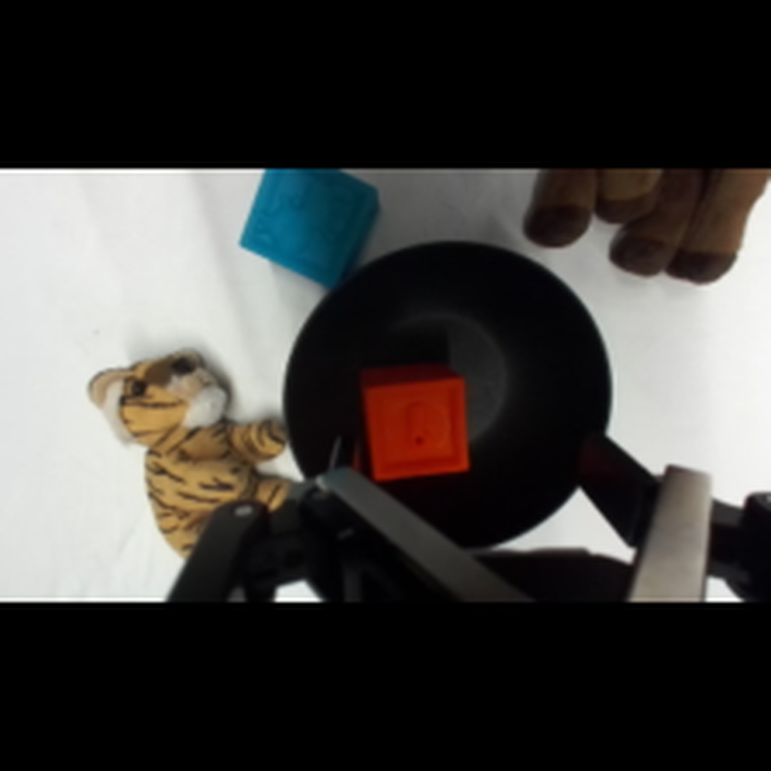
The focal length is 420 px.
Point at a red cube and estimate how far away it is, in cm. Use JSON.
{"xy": [414, 428], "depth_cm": 20.0}
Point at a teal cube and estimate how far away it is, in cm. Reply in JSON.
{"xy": [311, 225], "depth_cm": 21.4}
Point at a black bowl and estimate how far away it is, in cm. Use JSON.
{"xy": [518, 328], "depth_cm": 25.8}
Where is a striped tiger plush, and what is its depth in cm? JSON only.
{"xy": [180, 449], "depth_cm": 25.3}
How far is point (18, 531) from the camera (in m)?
0.321
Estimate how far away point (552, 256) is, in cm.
26.0
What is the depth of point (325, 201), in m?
0.210
